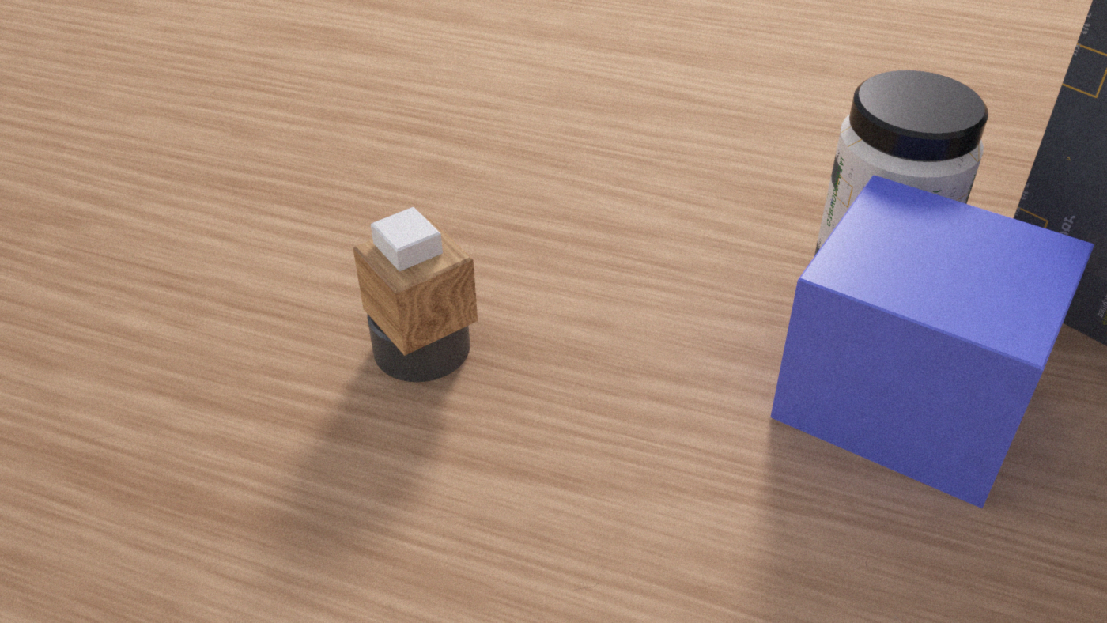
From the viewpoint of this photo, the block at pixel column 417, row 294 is 0.44 m away.
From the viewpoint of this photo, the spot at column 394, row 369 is 0.48 m away.
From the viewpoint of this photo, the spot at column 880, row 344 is 0.41 m away.
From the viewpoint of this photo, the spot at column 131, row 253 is 0.56 m away.
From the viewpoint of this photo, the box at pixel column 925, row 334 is 0.39 m away.
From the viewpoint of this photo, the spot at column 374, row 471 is 0.44 m away.
